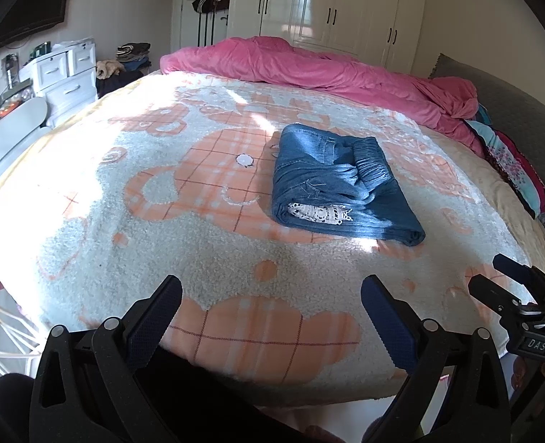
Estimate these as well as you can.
Camera-wise, the spot at pixel x=152, y=195 or the spot at pixel x=136, y=225, which is closer?
spot at pixel x=136, y=225
Find the distance between the spot at pixel x=235, y=283 and the camera. Measure in cm. Number only.
17.8
Need depth of the spot at pixel x=389, y=67 from the camera. Measure in cm. Number only.
202.5
What distance separates the spot at pixel x=108, y=301 from the camera in cm? Number only.
14.8
Work out how far the spot at pixel x=269, y=254 is from the camera's viewpoint. Measure in cm. Number only.
19.9
Quick check: how far is the spot at pixel x=389, y=67 from the spot at pixel x=269, y=254 in cm? Number only.
308.5
